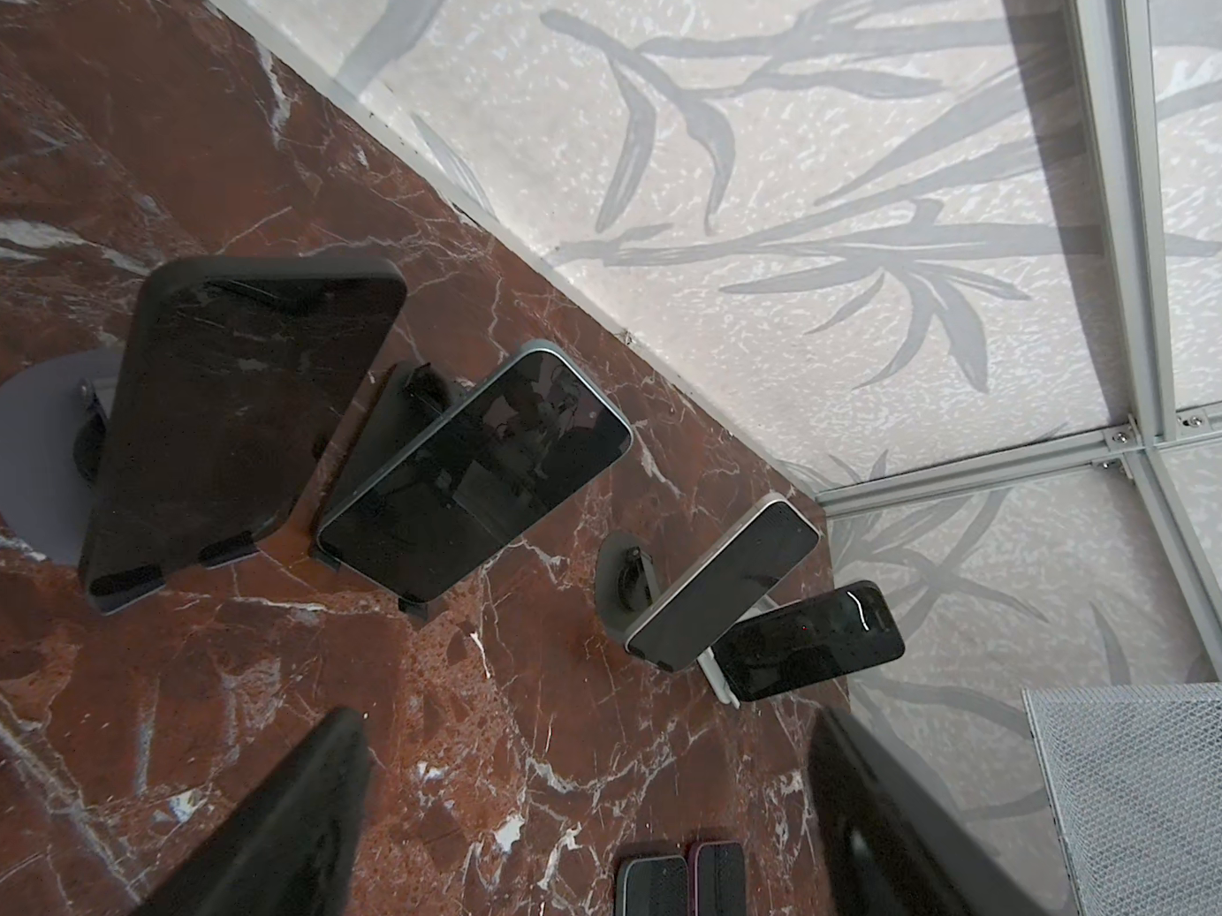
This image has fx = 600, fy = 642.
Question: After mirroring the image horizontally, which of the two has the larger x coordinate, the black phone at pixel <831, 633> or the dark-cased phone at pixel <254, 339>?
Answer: the dark-cased phone

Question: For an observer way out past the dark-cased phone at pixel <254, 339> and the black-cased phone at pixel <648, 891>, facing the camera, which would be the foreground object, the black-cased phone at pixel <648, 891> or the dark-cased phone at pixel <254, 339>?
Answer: the black-cased phone

